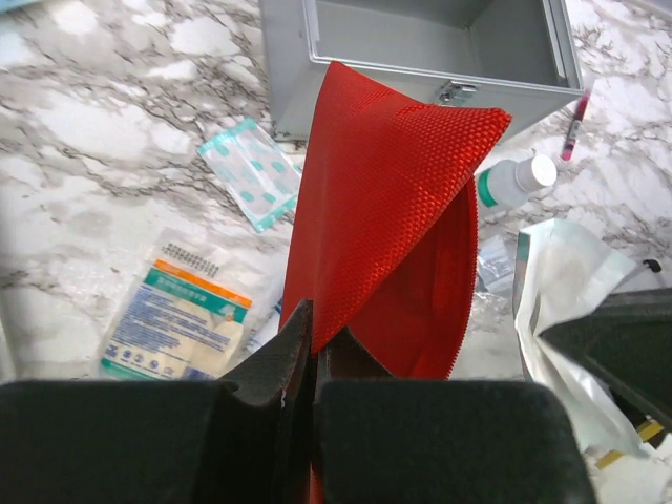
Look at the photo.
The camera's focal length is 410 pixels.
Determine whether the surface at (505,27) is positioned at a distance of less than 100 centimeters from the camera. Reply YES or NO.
YES.
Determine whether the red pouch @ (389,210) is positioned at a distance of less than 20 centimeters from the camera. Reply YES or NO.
YES.
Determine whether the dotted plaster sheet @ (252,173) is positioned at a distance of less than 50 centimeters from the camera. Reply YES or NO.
YES.
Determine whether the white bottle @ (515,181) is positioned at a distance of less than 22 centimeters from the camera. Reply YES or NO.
NO.
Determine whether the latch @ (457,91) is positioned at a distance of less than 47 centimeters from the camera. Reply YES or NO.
YES.
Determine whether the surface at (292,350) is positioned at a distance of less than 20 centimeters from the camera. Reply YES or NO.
YES.
